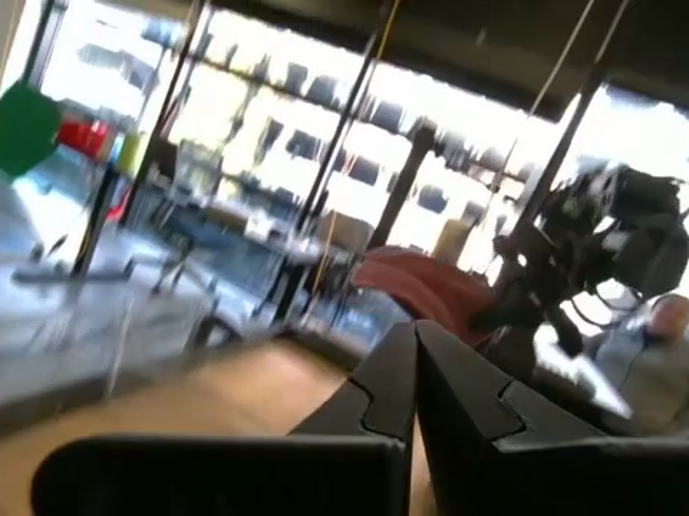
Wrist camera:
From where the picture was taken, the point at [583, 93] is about 9.4ft away.
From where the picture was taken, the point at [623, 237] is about 1.5ft away.
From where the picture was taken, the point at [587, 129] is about 9.5ft away.
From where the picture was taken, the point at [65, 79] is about 12.8ft away.
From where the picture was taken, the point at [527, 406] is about 0.2ft away.
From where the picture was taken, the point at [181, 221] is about 10.8ft away.
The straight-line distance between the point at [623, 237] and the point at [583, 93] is 9.4ft.
